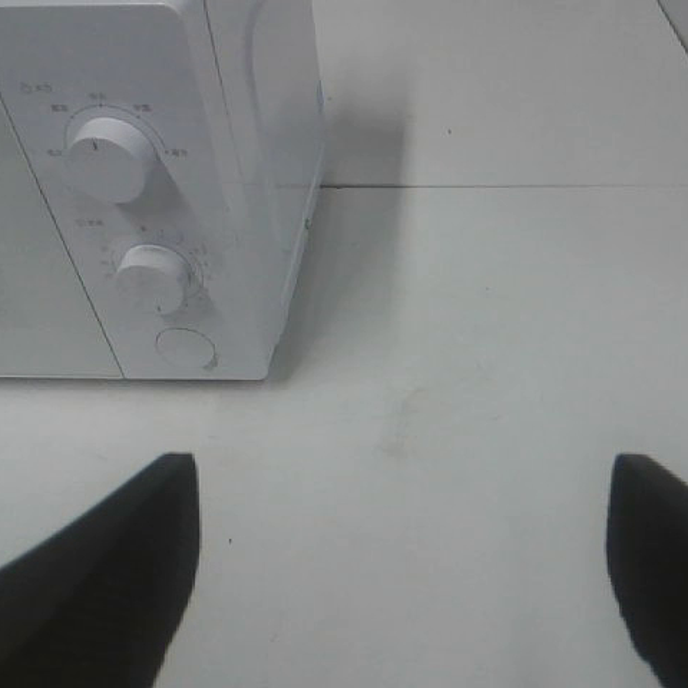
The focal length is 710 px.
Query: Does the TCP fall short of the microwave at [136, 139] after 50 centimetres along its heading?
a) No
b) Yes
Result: a)
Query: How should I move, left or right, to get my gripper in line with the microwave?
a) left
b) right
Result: a)
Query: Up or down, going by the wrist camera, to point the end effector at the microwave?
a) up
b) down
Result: a)
